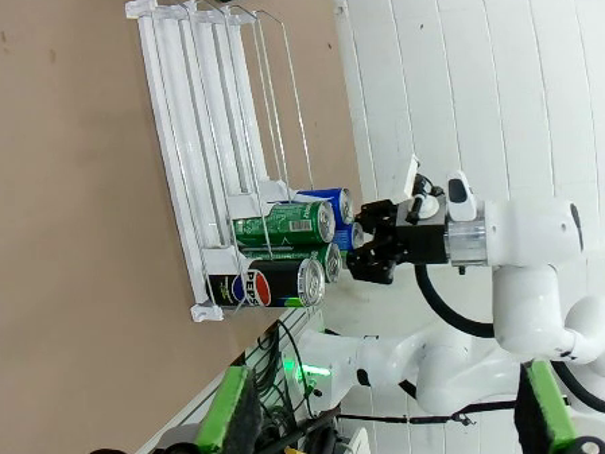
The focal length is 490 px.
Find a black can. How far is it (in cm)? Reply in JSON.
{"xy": [276, 283], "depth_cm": 53.1}
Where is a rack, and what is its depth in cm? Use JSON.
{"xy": [218, 182], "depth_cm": 62.0}
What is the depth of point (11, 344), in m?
0.34
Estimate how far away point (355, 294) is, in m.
2.23
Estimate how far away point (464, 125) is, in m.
1.88
